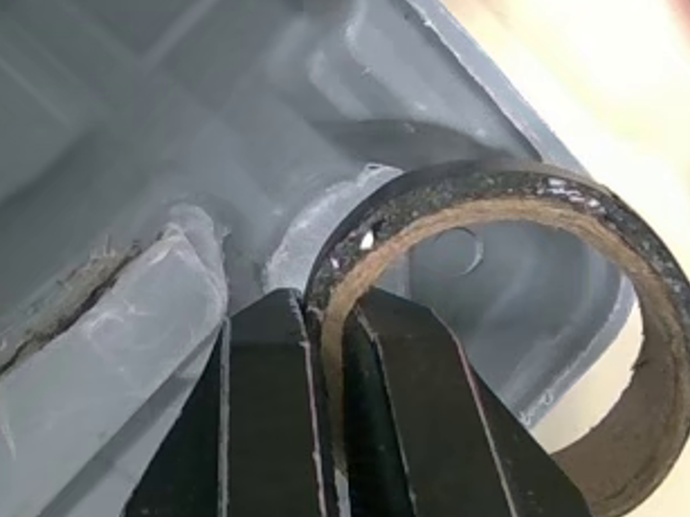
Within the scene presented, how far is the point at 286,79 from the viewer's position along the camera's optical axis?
0.363 ft

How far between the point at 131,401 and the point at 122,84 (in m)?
0.041

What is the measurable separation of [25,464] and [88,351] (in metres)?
0.018

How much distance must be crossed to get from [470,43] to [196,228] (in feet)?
0.134

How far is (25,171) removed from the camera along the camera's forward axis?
0.106 m

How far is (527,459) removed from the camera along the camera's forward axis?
7.1 centimetres

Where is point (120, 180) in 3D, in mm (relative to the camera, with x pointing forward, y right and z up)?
(109, -28, 10)

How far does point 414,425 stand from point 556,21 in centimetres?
7.7

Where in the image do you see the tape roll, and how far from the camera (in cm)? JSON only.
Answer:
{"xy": [637, 376], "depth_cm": 10.4}

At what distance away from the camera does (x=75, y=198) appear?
0.356 feet

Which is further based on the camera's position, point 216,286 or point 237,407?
point 216,286

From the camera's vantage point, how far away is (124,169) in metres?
0.109

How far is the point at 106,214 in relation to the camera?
0.361 feet

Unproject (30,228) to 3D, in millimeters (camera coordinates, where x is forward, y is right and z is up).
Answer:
(108, -40, 4)

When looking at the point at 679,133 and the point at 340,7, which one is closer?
the point at 340,7

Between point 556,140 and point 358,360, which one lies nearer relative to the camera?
point 358,360

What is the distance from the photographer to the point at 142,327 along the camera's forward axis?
0.114 m

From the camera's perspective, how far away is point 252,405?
0.070m
